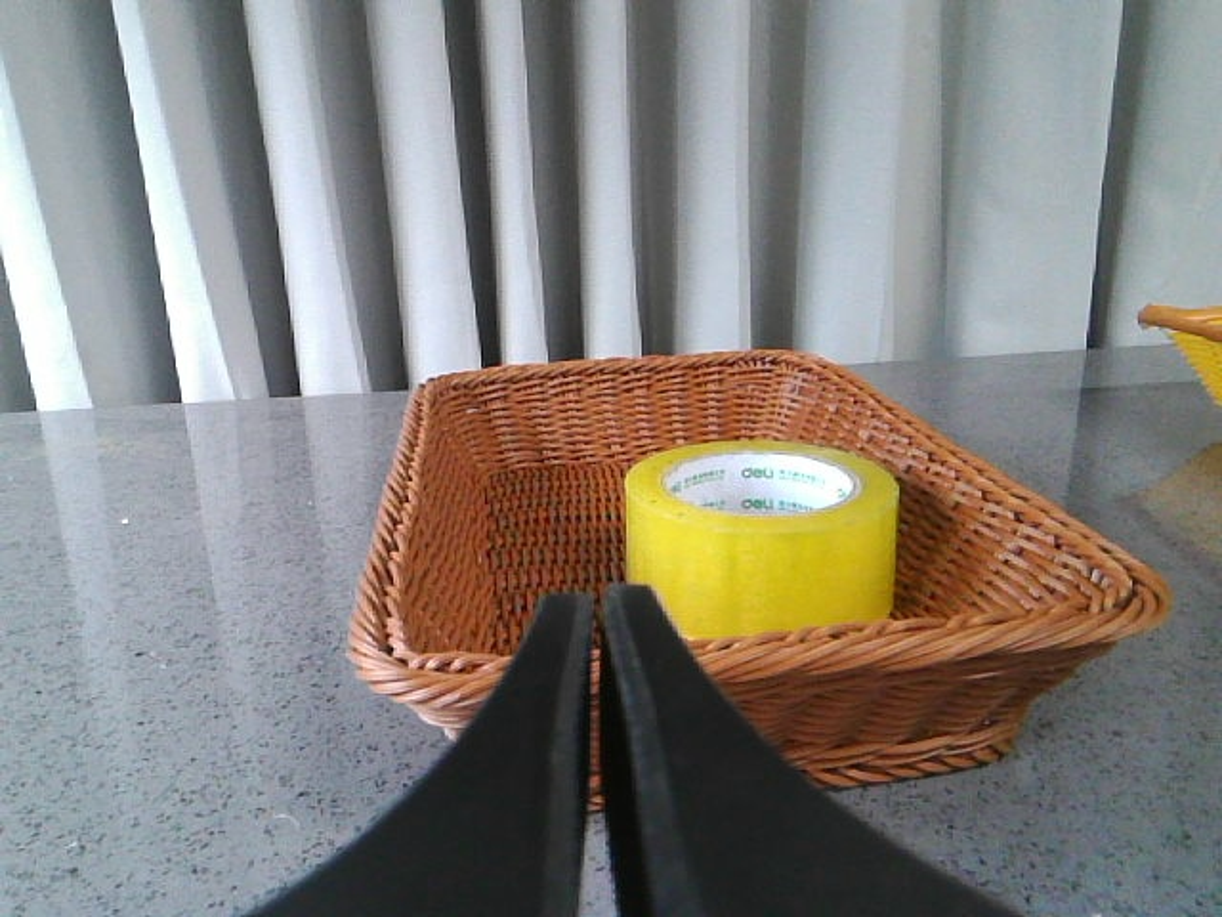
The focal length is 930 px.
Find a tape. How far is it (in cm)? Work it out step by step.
Location: (757, 535)
Opposite edges: (626, 540), (893, 535)
Apparent span = √((893 − 626)² + (540 − 535)²) = 267 px
True span ≈ 10.3 cm
Depth = focal length × true span / apparent span = 930 × 10.3 / 267 = 35.9 cm
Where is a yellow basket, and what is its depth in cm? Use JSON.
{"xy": [1194, 329], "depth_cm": 58.3}
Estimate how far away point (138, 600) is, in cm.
43.2
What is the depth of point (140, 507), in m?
0.543
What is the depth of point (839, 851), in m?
0.064
